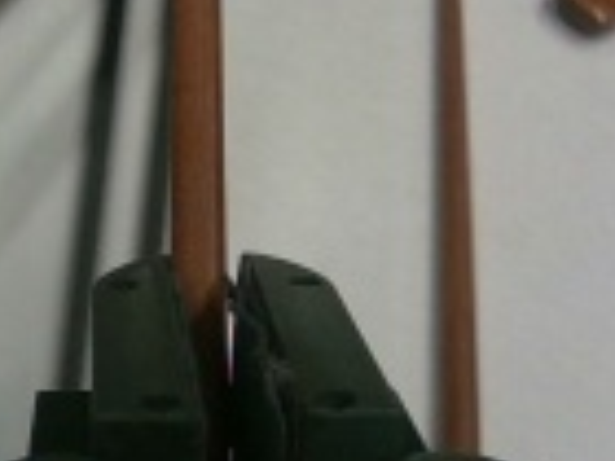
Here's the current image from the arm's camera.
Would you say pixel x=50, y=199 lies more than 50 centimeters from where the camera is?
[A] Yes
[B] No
B
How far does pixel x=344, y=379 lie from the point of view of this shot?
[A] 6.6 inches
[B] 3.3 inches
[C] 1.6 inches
B
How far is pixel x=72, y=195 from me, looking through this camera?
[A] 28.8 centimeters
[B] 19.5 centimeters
B
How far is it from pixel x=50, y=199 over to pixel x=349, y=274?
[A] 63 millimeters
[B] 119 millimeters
A
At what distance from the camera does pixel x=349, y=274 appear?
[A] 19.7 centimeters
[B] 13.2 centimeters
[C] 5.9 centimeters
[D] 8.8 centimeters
A
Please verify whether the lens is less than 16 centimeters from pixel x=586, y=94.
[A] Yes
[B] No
B
